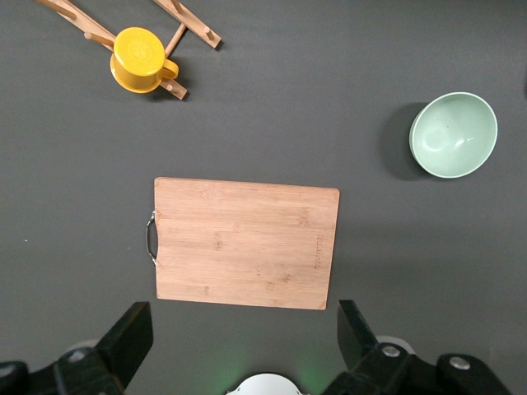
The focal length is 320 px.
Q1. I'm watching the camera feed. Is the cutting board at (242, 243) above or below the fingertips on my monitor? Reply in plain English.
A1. The cutting board at (242, 243) appears above the fingertips in the frame.

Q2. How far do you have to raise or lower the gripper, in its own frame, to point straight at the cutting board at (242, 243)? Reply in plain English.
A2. The TCP, moving up or down in the gripper frame to center on the cutting board at (242, 243), needs to go 54 mm down.

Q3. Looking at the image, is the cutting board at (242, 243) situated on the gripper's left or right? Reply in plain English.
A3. Measured against the claw, the cutting board at (242, 243) lies left.

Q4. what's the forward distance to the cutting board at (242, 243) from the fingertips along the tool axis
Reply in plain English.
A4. The along-axis distance from the fingertips to the cutting board at (242, 243) works out to 429 mm.

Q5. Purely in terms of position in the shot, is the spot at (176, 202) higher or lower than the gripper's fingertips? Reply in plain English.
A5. The spot at (176, 202) is higher in the shot.

